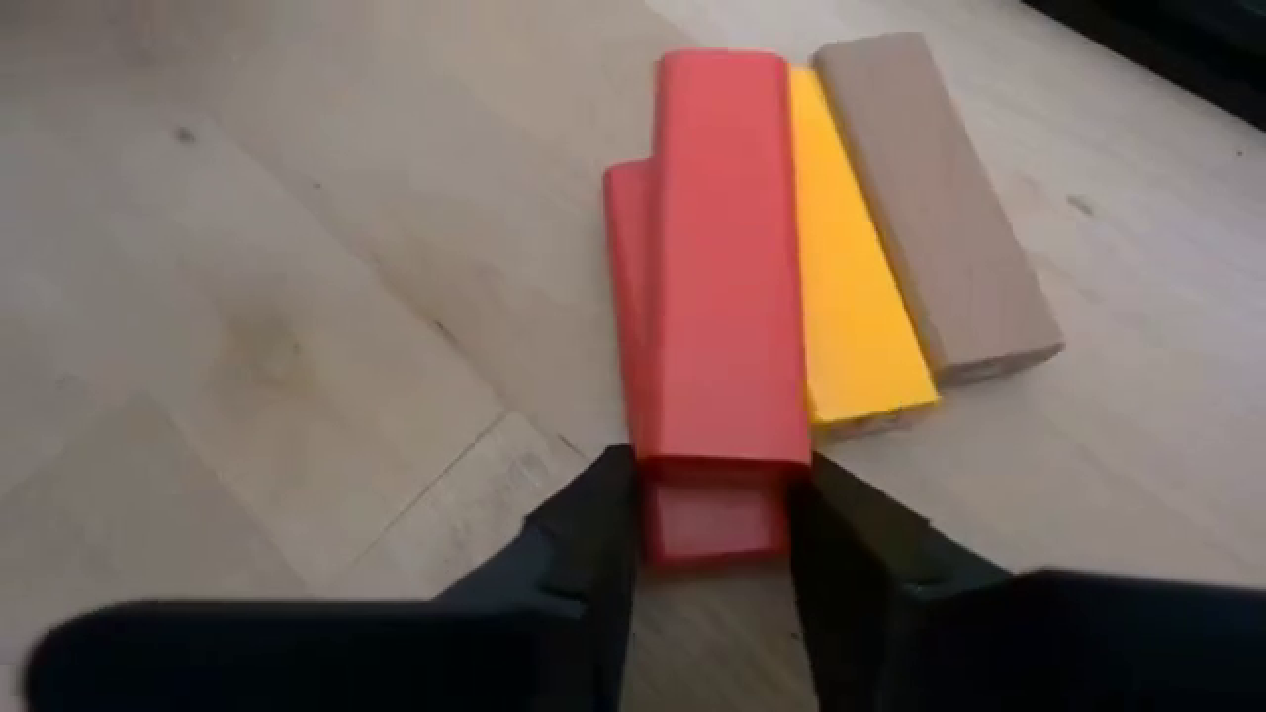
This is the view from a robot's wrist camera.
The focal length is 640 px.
> What does the red block located at <723, 426> measure across?
A. 6 mm
B. 23 mm
C. 12 mm
D. 3 mm
B
> Compute the depth of the yellow block located at <867, 368> in camera coordinates.
A. 56 mm
B. 109 mm
C. 29 mm
B
> If I'm looking through this camera, how far away is the red block located at <723, 426>?
A. 41 mm
B. 61 mm
C. 91 mm
C
